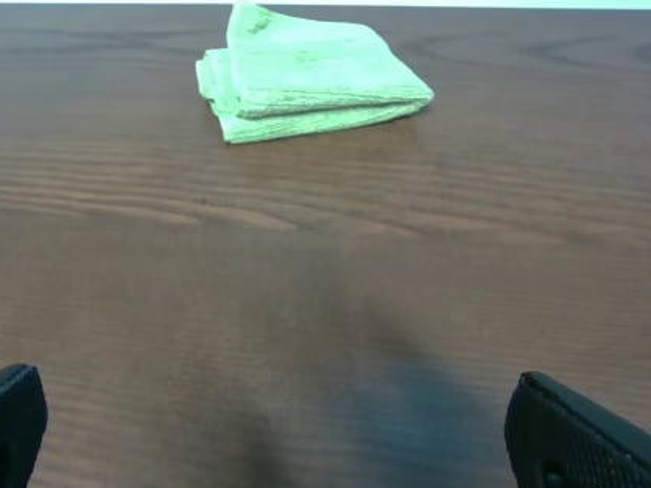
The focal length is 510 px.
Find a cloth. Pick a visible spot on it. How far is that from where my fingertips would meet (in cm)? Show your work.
Where the fingertips would meet: at (266, 395), depth ≈ 9.5 cm
Cloth: at (304, 75), depth ≈ 37.8 cm
Forward = object depth - fingertip depth = 37.8 - 9.5 = 28.3 cm
Right of the fingertips ≈ 2.6 cm
Down from the fingertips ≈ -13.8 cm
Straight-line distance = sqrt(forward^2 + right^2 + down^2) = sqrt(28.3^2 + 2.6^2 + (-13.8)^2) = 31.6 cm
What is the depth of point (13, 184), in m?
0.35
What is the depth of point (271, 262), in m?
0.29
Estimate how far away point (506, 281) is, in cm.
27.8
